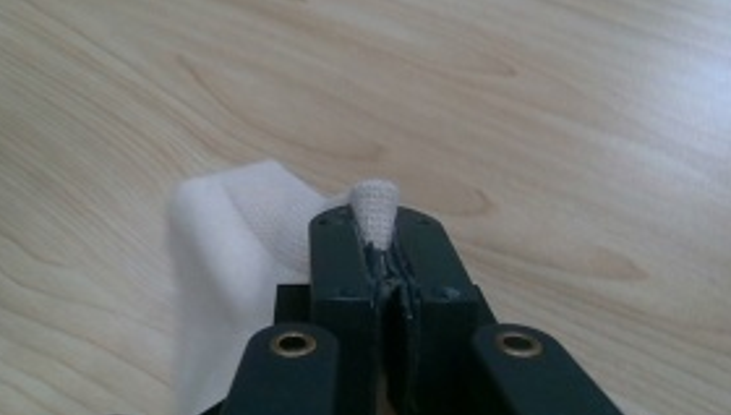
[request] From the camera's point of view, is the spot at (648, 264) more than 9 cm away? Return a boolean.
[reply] True
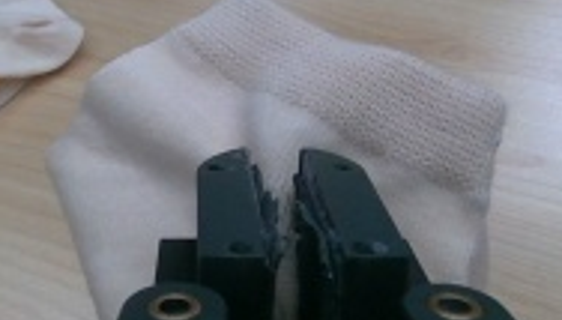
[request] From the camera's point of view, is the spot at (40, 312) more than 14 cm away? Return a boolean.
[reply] True
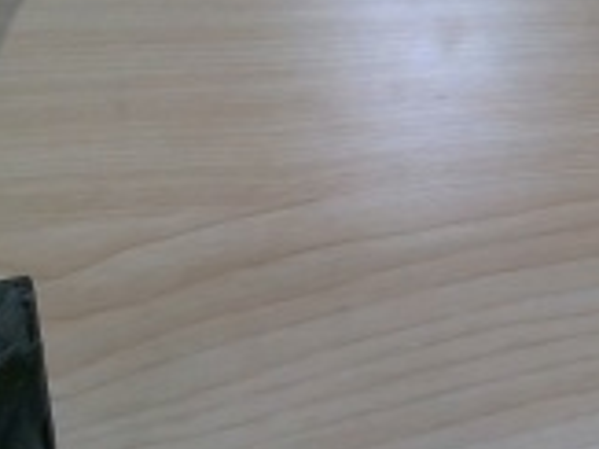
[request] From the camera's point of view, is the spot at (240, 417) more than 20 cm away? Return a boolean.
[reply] False
